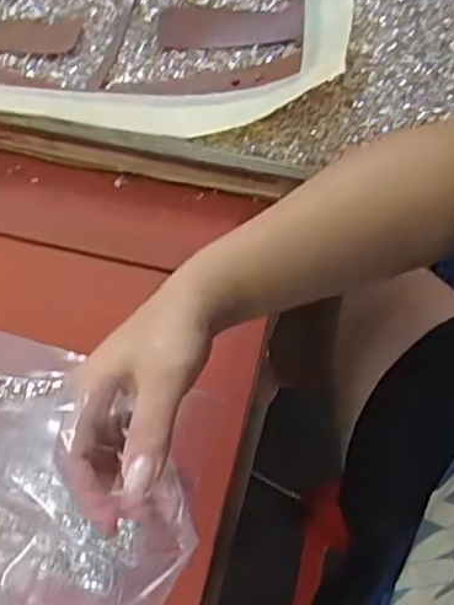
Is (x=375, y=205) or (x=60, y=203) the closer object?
(x=375, y=205)

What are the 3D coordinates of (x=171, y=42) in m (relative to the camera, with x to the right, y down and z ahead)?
(-0.045, -0.209, 0.599)

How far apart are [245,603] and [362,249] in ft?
2.86

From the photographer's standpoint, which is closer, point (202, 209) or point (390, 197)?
point (390, 197)

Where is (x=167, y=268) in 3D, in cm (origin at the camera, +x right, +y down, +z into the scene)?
(-4.4, -2.5, 54.7)

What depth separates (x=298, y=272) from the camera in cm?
43.3

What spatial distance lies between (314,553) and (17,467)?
28.22 inches

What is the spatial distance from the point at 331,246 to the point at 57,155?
244mm

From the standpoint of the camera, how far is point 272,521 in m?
1.17

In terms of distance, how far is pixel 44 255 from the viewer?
21.87 inches

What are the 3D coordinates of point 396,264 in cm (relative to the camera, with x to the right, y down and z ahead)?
(10.5, -2.3, 45.9)

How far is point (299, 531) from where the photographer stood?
117.4 cm

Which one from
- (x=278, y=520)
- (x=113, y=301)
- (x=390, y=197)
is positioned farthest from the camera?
(x=278, y=520)

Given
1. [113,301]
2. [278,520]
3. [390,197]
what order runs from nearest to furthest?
1. [390,197]
2. [113,301]
3. [278,520]

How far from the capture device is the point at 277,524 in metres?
1.17

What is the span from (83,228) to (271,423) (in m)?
0.60

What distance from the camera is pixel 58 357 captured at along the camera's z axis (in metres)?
0.53

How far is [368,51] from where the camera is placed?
58.1cm

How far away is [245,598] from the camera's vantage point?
115.5 centimetres

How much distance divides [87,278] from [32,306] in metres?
0.05

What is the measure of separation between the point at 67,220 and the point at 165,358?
0.811 ft

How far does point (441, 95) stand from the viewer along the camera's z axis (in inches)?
22.63

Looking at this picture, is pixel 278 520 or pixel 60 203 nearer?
pixel 60 203
